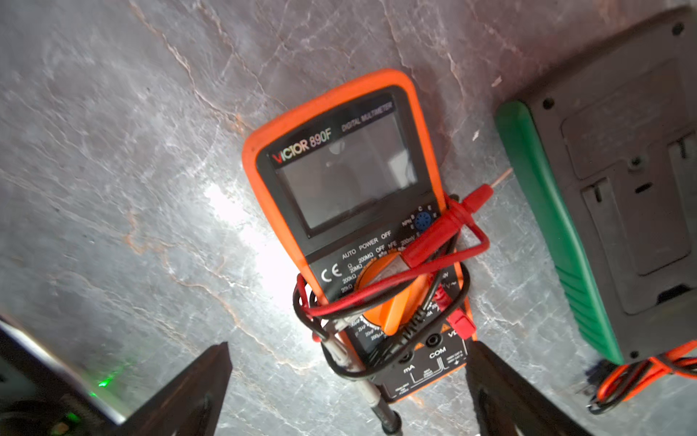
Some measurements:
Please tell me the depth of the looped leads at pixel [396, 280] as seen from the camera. In this image, the depth of the looped leads at pixel [396, 280] is roughly 0.116 meters.
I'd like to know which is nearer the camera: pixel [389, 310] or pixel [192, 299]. In this photo, of pixel [389, 310] and pixel [192, 299], the one closer to the camera is pixel [389, 310].
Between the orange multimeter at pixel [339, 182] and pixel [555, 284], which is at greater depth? In this photo, of the orange multimeter at pixel [339, 182] and pixel [555, 284], the more distant one is pixel [555, 284].
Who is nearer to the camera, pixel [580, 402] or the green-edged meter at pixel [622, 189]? Out of pixel [580, 402] and the green-edged meter at pixel [622, 189], closest to the camera is the green-edged meter at pixel [622, 189].
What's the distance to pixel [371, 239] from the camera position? The range from the camera to pixel [371, 239] is 0.124 meters.
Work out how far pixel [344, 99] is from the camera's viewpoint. From the viewpoint of this photo, pixel [344, 99] is 0.106 meters away.
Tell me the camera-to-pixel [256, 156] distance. The estimated depth of pixel [256, 156] from the camera is 0.107 meters.
